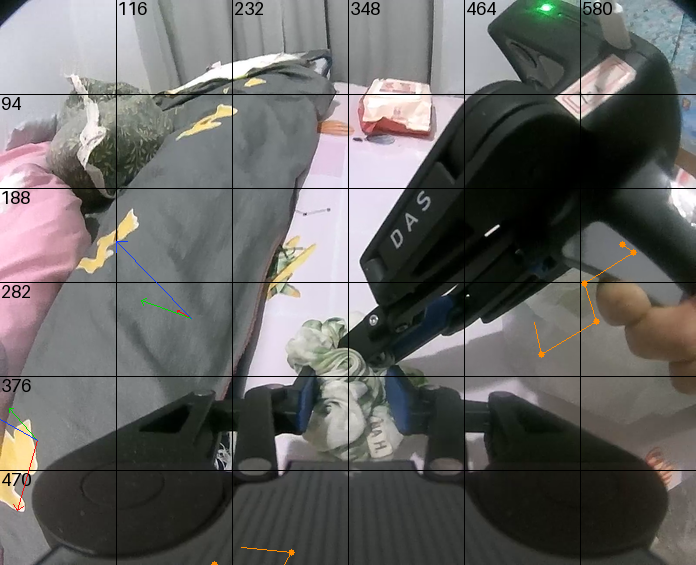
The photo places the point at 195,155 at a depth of 27.8 cm.
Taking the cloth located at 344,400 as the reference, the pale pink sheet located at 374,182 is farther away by 22.8 cm.
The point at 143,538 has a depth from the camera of 3.3 cm.
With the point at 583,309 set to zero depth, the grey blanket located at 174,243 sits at 3.7 cm.
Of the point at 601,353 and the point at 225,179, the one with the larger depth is the point at 225,179.
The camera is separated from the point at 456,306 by 14.6 cm.
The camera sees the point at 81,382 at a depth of 14.1 cm.
